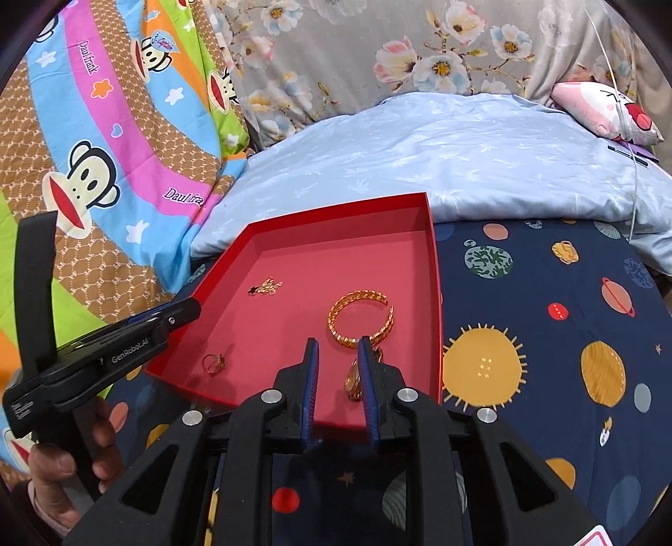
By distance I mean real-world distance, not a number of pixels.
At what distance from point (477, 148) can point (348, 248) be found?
32.8 cm

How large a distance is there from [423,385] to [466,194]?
223 mm

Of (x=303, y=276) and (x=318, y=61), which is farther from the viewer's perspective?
(x=318, y=61)

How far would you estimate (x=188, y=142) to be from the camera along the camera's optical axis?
55.0 cm

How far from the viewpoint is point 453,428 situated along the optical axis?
6.6 cm

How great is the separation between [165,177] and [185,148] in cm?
11.6

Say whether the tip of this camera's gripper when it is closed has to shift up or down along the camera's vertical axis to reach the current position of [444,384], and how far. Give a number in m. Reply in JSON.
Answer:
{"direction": "down", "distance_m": 0.033}

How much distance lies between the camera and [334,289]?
0.264m

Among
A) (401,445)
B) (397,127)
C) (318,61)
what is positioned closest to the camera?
(401,445)

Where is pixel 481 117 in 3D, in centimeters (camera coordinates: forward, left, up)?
(57.0, -42.6, 49.1)

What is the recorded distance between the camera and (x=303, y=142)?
0.777 metres

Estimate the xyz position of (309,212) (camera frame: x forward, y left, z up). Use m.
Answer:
(0.312, 0.035, 0.087)

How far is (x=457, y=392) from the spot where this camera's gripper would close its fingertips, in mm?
89

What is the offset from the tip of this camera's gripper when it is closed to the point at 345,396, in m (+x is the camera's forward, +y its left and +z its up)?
(0.045, -0.005, -0.044)

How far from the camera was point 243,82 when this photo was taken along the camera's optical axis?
0.799 metres

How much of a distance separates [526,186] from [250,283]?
378 millimetres

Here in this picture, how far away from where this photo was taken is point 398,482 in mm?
117

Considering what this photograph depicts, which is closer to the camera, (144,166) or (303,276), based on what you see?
(303,276)

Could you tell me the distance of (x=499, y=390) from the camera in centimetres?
13.8

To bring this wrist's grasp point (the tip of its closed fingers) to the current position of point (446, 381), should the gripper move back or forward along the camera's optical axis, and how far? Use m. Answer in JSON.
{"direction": "forward", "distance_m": 0.028}

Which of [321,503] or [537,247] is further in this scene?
[537,247]

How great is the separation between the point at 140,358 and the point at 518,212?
14.44 inches

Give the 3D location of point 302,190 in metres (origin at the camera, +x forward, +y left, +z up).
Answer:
(0.417, 0.059, 0.156)

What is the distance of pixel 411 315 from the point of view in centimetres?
21.0

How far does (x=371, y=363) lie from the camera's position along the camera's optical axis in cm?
9.9

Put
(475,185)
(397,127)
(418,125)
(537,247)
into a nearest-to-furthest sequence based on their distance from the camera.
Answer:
(537,247), (475,185), (418,125), (397,127)

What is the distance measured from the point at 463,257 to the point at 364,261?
10.6cm
